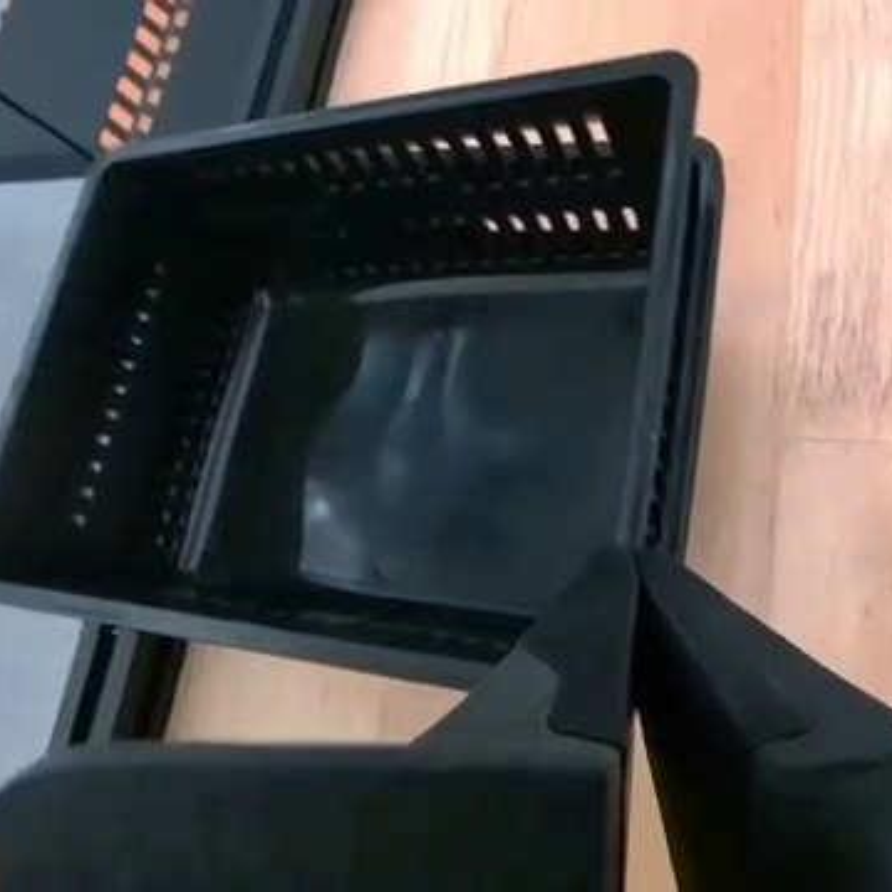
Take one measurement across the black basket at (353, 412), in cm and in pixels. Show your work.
Real size ≈ 11.6 cm
Opposite edges: (304, 657), (374, 104)
Apparent size = √((374 - 304)² + (657 - 104)²) = 557 px
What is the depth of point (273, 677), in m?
0.216
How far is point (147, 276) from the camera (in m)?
0.209
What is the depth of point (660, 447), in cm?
14.4
